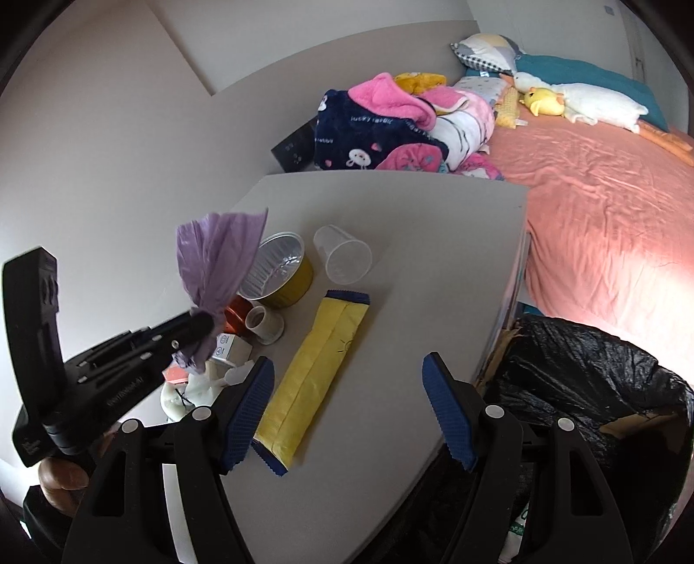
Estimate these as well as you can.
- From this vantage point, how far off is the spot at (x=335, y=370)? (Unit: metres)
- The camera is 0.192 m from the spot at (x=335, y=370).
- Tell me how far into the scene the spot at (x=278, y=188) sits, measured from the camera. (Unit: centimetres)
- Roughly 44.0 cm.
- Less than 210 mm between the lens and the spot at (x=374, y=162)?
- No.
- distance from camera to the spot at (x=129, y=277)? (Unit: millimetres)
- Estimated at 356 mm.
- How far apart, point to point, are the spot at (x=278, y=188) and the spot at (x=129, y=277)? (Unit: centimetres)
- Somewhere around 32.1 cm.
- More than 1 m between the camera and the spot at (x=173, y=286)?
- No.
